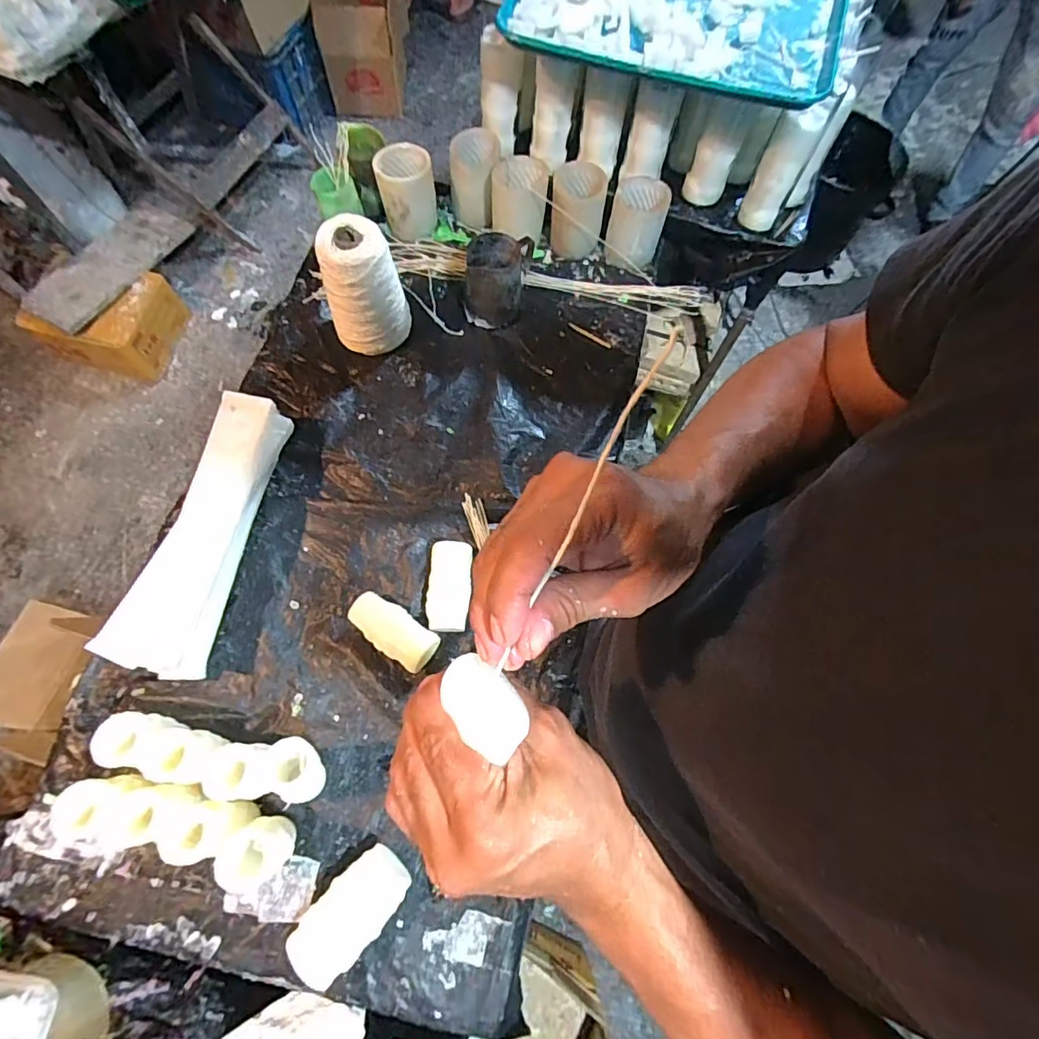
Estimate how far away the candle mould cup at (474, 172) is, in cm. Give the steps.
Edge pixels: (475, 127), (475, 231)
Physical size ≈ 17.7 cm
Apparent size = 231 − 127 = 104 px
Focal length ≈ 520 px
Distance from the camera = focal length × physical size ÷ apparent size = 520 × 17.7 ÷ 104 = 88.5 cm
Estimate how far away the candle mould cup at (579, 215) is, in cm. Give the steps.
Edge pixels: (581, 160), (571, 259)
Physical size ≈ 16.6 cm
Apparent size = √((581 − 571)² + (259 − 160)²) = 100 px
Distance from the camera = focal length × physical size ÷ apparent size = 520 × 16.6 ÷ 100 = 86.3 cm
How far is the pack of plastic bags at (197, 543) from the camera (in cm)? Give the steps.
Edge pixels: (272, 400), (127, 669)
Physical size ≈ 40.0 cm
Apparent size = √((272 − 127)² + (669 − 400)²) = 306 px
Distance from the camera = focal length × physical size ÷ apparent size = 520 × 40.0 ÷ 306 = 68.0 cm
